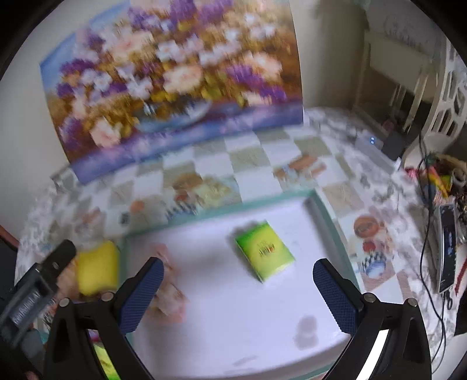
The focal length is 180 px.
1. the green tissue pack how wide
Reply in plain English.
A gripper closing on the green tissue pack needs an opening of about 4.7 centimeters.
2. Quick one: depth of the green tissue pack? Reply in plain English.
The scene depth at the green tissue pack is 20.2 centimeters.
